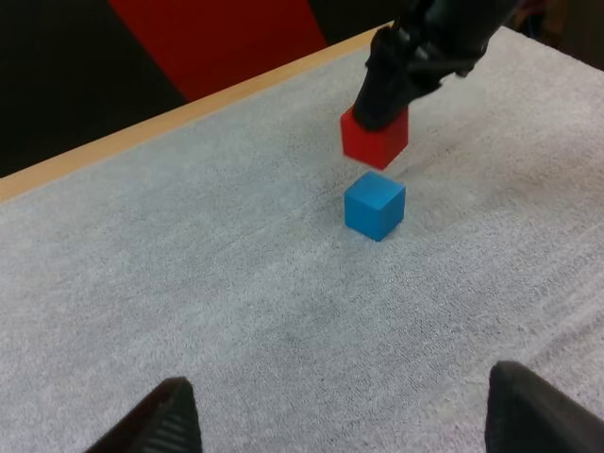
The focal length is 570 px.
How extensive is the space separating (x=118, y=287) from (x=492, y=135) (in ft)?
1.282

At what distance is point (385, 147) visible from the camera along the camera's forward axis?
43.2cm

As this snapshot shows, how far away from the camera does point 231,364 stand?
420mm

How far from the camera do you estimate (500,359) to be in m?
0.407

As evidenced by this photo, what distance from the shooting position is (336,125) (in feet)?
2.041

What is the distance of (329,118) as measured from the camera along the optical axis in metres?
0.633

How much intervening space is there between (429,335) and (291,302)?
0.110 metres

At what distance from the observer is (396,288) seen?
45.8 cm

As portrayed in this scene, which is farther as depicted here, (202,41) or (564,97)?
(202,41)

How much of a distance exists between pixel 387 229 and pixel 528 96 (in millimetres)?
272

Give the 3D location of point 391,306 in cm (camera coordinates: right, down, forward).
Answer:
(6.0, 5.4, 44.6)

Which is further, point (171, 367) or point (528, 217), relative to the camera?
point (528, 217)

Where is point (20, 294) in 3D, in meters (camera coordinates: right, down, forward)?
(-0.245, 0.048, 0.483)

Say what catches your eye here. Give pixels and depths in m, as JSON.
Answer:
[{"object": "red cube", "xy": [375, 143], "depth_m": 0.430}]

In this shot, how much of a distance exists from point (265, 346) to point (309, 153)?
0.236 meters

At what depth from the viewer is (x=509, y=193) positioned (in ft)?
1.730

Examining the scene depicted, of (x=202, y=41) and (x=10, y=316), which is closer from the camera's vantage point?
(x=10, y=316)

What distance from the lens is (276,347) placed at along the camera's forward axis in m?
0.428
